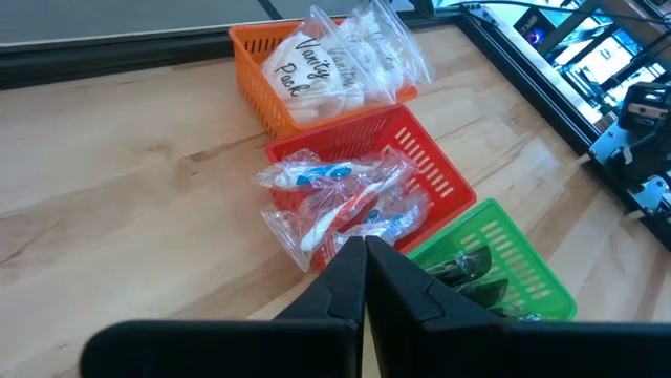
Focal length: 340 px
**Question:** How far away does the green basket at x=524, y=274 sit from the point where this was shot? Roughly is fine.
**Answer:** ~12 inches

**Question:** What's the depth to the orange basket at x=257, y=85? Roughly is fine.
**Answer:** ~11 inches

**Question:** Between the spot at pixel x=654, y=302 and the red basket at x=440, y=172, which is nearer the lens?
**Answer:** the red basket at x=440, y=172

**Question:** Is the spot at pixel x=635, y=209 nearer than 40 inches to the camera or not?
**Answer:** yes

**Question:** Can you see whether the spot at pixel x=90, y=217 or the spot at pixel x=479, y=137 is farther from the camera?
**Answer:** the spot at pixel x=479, y=137

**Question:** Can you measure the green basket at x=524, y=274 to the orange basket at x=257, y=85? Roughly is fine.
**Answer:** ~11 inches

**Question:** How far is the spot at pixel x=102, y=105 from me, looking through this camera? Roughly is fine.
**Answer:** ~10 inches

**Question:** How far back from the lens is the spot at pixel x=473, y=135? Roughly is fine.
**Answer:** ~18 inches

